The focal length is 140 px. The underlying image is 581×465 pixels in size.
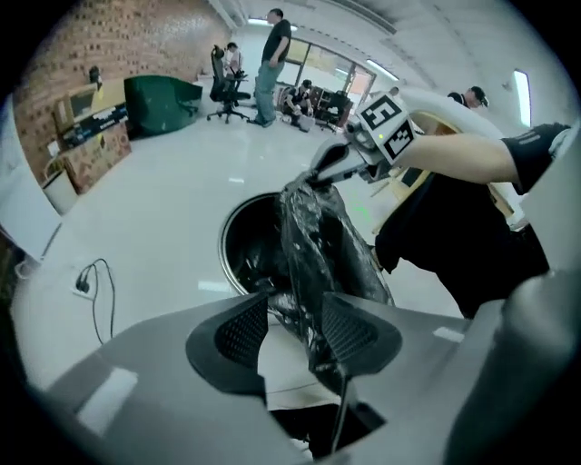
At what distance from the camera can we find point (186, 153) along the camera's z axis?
0.833 meters

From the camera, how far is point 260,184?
792 millimetres

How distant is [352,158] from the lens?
203mm

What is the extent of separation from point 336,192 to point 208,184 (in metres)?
0.723

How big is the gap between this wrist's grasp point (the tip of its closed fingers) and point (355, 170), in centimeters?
20.5

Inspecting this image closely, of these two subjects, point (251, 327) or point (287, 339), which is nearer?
point (251, 327)

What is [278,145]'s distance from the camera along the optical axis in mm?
1337

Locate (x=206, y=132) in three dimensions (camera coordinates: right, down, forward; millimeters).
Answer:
(-968, -1076, 1205)

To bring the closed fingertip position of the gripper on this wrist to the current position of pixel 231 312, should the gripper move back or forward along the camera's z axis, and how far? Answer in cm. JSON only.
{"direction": "back", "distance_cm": 5.3}

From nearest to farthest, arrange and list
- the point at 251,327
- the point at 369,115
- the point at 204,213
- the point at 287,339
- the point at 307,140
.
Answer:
1. the point at 251,327
2. the point at 369,115
3. the point at 287,339
4. the point at 204,213
5. the point at 307,140

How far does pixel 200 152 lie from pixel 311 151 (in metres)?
1.186

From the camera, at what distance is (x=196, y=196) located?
0.598 metres

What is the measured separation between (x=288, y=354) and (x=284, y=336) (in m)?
0.056

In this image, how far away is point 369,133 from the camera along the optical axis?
17.2 cm

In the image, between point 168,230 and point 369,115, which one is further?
point 168,230

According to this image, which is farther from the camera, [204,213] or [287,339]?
[204,213]

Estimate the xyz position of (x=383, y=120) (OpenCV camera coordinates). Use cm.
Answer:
(12.7, -15.0, 14.1)

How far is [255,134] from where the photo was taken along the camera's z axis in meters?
1.425

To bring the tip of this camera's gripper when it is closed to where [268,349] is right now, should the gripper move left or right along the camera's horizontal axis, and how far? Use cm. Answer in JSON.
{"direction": "left", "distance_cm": 7.9}

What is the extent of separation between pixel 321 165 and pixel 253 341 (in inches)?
10.57

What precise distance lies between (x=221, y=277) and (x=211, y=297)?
0.234 feet

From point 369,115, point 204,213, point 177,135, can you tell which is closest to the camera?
point 369,115

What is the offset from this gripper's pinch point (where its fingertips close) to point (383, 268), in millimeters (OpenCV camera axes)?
(356, 110, 370)

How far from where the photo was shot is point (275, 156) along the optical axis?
112.0cm

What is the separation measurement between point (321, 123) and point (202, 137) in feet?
10.875

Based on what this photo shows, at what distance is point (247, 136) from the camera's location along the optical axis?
133.1 cm

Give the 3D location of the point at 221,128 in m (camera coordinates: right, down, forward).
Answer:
(-0.888, -1.231, 1.366)
